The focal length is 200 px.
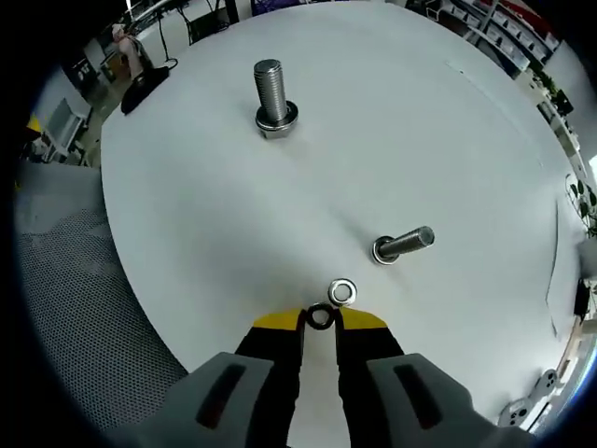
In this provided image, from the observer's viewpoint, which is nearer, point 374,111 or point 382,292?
point 382,292

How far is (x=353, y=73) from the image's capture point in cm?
18.2

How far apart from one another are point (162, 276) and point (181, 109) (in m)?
0.192

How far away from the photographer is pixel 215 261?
0.130 m

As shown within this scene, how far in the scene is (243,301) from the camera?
0.123 metres

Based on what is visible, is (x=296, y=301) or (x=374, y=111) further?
(x=374, y=111)

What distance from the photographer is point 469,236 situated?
0.134 metres

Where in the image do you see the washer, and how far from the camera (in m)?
[321, 318], 0.120 m

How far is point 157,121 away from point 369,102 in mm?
259

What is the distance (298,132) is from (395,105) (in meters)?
0.112

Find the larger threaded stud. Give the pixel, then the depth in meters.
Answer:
[273, 98], 0.118 meters

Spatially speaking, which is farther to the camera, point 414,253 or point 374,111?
point 374,111

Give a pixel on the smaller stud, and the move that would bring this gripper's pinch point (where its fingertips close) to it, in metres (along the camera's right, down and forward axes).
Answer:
(403, 245), offset (0.035, -0.044, -0.037)

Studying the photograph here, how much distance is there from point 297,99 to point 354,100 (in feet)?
0.191

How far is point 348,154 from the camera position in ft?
0.495

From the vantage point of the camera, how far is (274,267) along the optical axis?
129 millimetres

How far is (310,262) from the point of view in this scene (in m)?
0.130

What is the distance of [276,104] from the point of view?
0.124 metres

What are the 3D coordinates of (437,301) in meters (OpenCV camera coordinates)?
(0.097, 0.060, 0.122)

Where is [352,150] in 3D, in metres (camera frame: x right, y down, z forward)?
(0.033, -0.059, 0.152)
